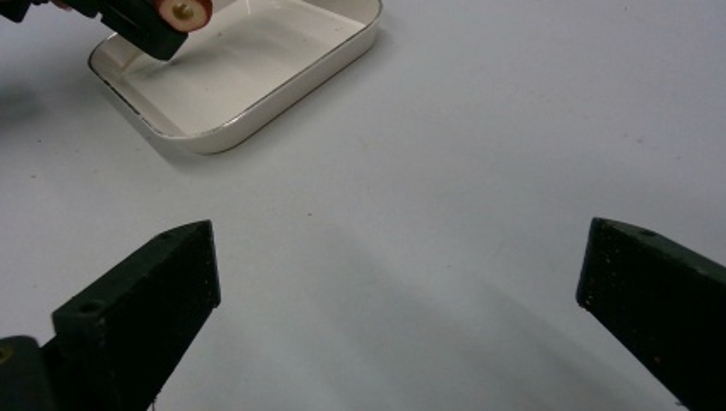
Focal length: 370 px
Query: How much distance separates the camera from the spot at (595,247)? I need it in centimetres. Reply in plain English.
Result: I'd estimate 8.5 cm.
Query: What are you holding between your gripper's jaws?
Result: I'm not holding anything; my jaws are open with nothing between them.
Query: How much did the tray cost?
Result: I can't tell the tray's price from this photo.
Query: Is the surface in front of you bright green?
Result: No, it's pale grey.
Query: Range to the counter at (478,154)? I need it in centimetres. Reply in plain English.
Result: That's 16.3 cm.
